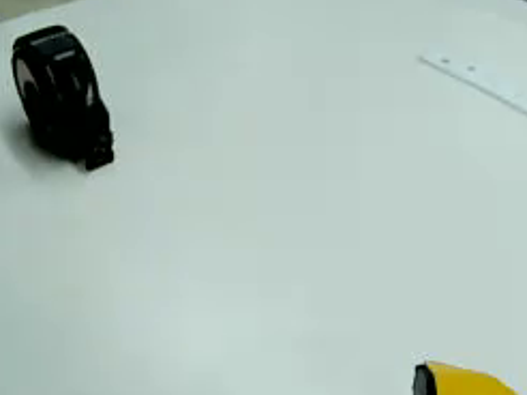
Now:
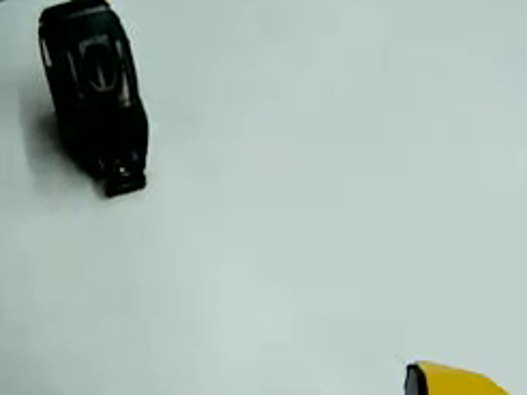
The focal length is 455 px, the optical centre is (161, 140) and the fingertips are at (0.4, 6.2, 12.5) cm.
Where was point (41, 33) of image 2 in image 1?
[16, 57]
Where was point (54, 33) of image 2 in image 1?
[30, 54]
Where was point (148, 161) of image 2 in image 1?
[110, 145]
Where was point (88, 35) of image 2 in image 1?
[59, 51]
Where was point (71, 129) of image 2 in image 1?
[49, 127]
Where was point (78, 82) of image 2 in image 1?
[57, 87]
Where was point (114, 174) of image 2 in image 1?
[90, 154]
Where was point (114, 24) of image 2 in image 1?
[75, 43]
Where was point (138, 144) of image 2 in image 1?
[104, 131]
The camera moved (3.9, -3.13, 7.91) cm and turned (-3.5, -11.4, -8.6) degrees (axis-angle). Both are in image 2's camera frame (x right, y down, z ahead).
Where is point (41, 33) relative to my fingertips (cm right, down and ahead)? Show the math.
Match in image 1: (16, 57)
Lens distortion: small
Corrected for the turn = (16, 57) rotated by (3.5, 11.4, 8.6) degrees = (125, 18)
Shift in x = 125 - 41 = 84 px
Pixels from centre = 125 - 161 = -36 px
Depth = (focal length * move right - pixels from centre * move ahead) / shift = (455 * 3.9 - (-36) * 7.91) / 84 = (1774.5 - (-284.76)) / 84 = 2059.26 / 84 = 24.5 cm
Right of the camera: about -6.7 cm
Down from the camera: about -6.0 cm
From the fingertips = (right, down, depth) - fingertips = (-6.7, -6.0, 24.5) - (0.4, 6.2, 12.5) = (-7.1, -12.2, 12.0) cm
Between the fingers? no
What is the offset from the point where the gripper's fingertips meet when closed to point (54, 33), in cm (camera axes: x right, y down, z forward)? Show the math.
Match in image 1: (30, 54)
Lens distortion: small
Corrected for the turn = (30, 54) rotated by (3.5, 11.4, 8.6) degrees = (138, 17)
Shift in x = 138 - 54 = 84 px
Pixels from centre = 138 - 161 = -23 px
Depth = (focal length * move right - pixels from centre * move ahead) / shift = (455 * 3.9 - (-23) * 7.91) / 84 = (1774.5 - (-181.93)) / 84 = 1956.43 / 84 = 23.3 cm
Right of the camera: about -5.7 cm
Down from the camera: about -5.7 cm
From the fingertips = (right, down, depth) - fingertips = (-5.7, -5.7, 23.3) - (0.4, 6.2, 12.5) = (-6.1, -11.9, 10.8) cm
Between the fingers? no
